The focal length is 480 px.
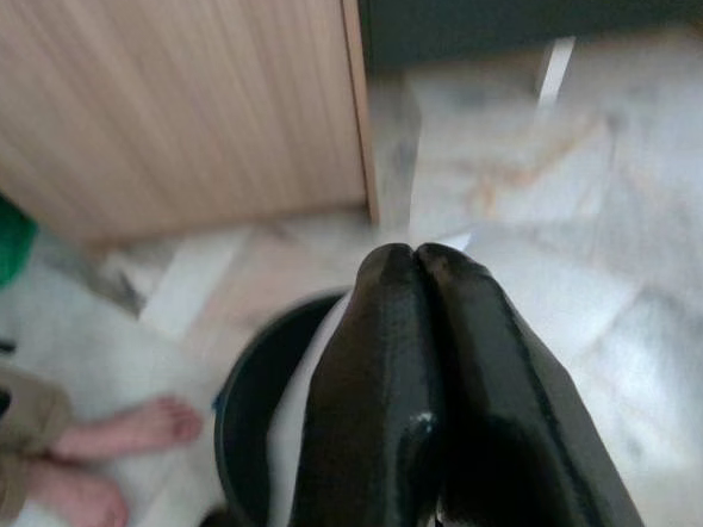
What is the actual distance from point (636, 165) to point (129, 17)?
896mm

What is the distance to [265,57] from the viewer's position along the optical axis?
58.5cm

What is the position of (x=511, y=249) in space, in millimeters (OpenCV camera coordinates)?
(289, -24, 881)

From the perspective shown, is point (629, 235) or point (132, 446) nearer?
point (132, 446)

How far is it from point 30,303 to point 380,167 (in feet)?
2.444

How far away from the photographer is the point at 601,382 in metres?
0.760

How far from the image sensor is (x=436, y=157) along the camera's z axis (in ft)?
3.250

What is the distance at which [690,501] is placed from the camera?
2.217ft

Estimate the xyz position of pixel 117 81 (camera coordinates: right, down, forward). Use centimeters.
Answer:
(-29.1, -22.5, 59.1)

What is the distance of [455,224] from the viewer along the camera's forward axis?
91.5 cm

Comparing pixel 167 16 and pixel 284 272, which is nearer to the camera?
pixel 167 16

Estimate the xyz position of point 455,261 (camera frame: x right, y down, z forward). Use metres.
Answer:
(0.017, 0.000, 0.079)

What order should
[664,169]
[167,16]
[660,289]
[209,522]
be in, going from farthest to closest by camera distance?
[664,169] → [660,289] → [209,522] → [167,16]

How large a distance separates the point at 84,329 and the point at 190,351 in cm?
22.0

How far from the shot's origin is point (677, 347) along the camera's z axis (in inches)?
30.48

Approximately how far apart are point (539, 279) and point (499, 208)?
6.26 inches

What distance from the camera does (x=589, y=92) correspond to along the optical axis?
3.372ft

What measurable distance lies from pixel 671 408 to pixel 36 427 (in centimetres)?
92.2

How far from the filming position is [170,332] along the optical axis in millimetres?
872

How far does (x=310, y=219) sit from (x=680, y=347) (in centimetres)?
66.8

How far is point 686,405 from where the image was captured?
73.3 centimetres

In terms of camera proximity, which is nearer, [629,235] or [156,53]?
[156,53]

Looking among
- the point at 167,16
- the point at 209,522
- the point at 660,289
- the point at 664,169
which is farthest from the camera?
the point at 664,169
